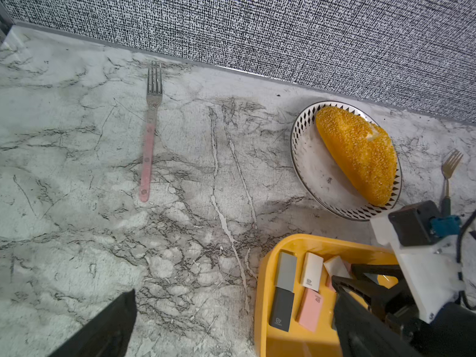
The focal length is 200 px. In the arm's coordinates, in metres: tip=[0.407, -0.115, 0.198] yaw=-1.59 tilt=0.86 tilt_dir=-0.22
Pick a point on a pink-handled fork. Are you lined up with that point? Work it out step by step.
Pink-handled fork: pixel (148, 151)
Where the gripper would land if it went straight down: (199, 281)
Offset right in the image ~ -0.083 m
Offset up in the image ~ 0.163 m
Image right, in the arm's axes = (cos(yaw), sin(yaw)) = (cos(-1.59), sin(-1.59)) = (-0.019, -1.000)
Image up, in the arm's axes = (-sin(yaw), cos(yaw)) = (1.000, -0.019)
Move = offset right * image right + offset up * image up = -0.083 * (-0.019, -1.000) + 0.163 * (1.000, -0.019) = (0.165, 0.080) m
Target = tip + move = (0.407, -0.115) + (0.165, 0.080) = (0.572, -0.035) m
Distance to move = sqrt(0.165**2 + 0.080**2) = 0.183 m
Lined up (within 0.02 m)? 0.183 >= 0.02, so no
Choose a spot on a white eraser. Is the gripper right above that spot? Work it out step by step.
White eraser: pixel (335, 264)
Where the gripper would land if it went straight down: (199, 281)
Offset right in the image ~ 0.183 m
Offset up in the image ~ 0.019 m
Image right, in the arm's axes = (cos(yaw), sin(yaw)) = (cos(-1.59), sin(-1.59)) = (-0.019, -1.000)
Image up, in the arm's axes = (-sin(yaw), cos(yaw)) = (1.000, -0.019)
Move = offset right * image right + offset up * image up = 0.183 * (-0.019, -1.000) + 0.019 * (1.000, -0.019) = (0.016, -0.183) m
Target = tip + move = (0.407, -0.115) + (0.016, -0.183) = (0.423, -0.298) m
Distance to move = sqrt(0.016**2 + (-0.183)**2) = 0.184 m
Lined up (within 0.02 m)? 0.184 >= 0.02, so no
